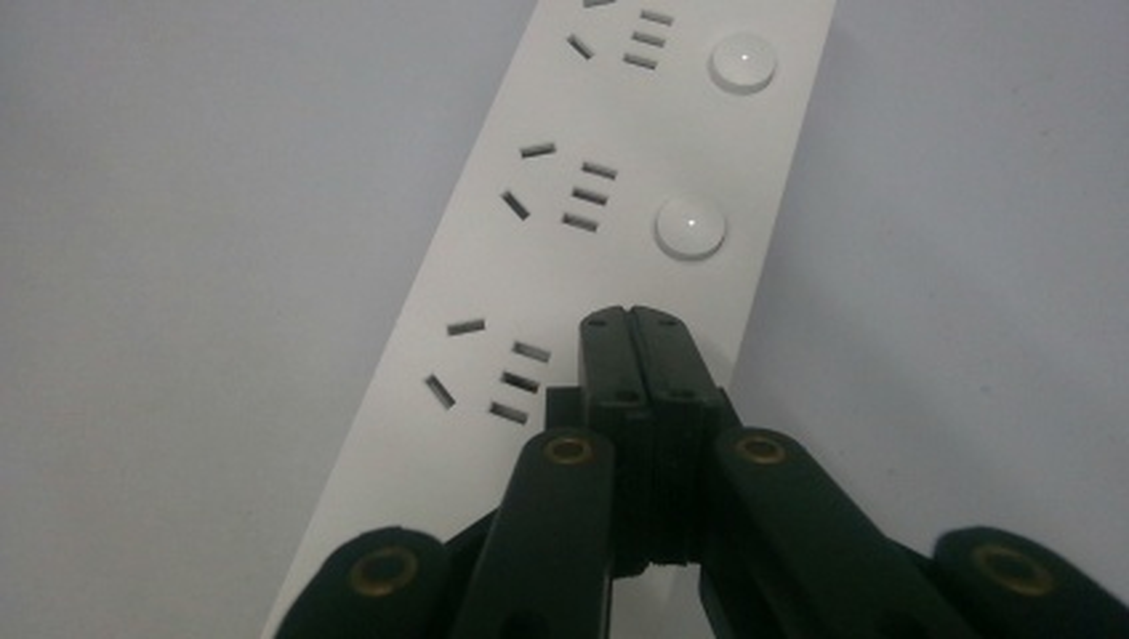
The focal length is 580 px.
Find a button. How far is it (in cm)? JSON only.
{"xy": [741, 59], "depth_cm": 12.9}
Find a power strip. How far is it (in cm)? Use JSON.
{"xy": [613, 206], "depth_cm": 12.2}
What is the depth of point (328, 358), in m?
0.148
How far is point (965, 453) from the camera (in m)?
0.136
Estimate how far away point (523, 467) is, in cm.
6.7
